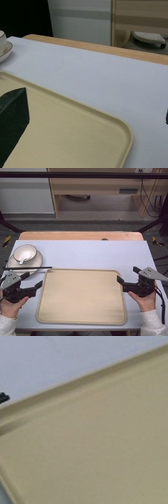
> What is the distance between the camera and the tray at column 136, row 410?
About 0.299 meters
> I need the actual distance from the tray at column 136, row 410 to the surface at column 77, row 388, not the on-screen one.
About 0.058 meters
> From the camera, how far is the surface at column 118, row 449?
About 0.264 meters
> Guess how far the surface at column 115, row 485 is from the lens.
About 0.240 meters
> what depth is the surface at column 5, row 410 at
About 0.263 meters
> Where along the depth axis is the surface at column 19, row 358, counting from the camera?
About 0.334 meters
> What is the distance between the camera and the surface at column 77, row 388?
About 0.304 meters
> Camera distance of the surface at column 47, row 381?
About 0.313 meters
